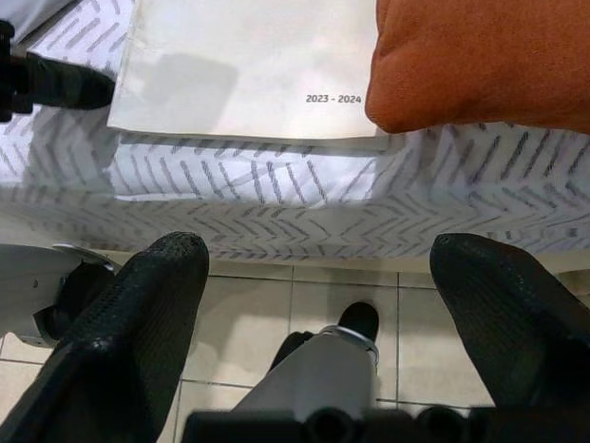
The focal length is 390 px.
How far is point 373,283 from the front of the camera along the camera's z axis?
0.672 metres

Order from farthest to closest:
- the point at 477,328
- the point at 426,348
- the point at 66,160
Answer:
the point at 426,348 → the point at 66,160 → the point at 477,328

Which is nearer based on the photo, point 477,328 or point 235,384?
point 477,328

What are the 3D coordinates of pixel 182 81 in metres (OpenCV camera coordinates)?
(-0.082, -0.102, 0.278)

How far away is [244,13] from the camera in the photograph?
0.922 feet

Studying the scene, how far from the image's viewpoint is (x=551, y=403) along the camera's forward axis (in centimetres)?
6.3

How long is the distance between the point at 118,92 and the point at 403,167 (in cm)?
21.3

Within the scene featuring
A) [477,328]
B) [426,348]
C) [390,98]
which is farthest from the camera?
[426,348]

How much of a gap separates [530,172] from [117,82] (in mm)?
295

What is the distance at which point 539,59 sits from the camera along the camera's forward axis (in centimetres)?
14.8

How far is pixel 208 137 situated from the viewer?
0.277 meters

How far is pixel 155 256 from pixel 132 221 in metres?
0.290

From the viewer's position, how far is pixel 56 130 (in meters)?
0.294

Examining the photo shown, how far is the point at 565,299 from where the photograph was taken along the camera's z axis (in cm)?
6.4

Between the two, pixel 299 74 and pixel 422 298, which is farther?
pixel 422 298

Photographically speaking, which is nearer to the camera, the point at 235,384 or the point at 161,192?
the point at 161,192

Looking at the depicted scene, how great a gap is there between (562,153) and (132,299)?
268 mm

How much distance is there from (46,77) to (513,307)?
280 mm

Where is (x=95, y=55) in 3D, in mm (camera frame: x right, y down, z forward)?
(-151, -125, 288)

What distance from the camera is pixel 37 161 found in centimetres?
29.9

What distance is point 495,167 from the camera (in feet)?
0.802

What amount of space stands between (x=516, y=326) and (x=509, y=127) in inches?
8.40

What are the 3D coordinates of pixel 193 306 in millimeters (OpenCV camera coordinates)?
(-24, 20, 91)
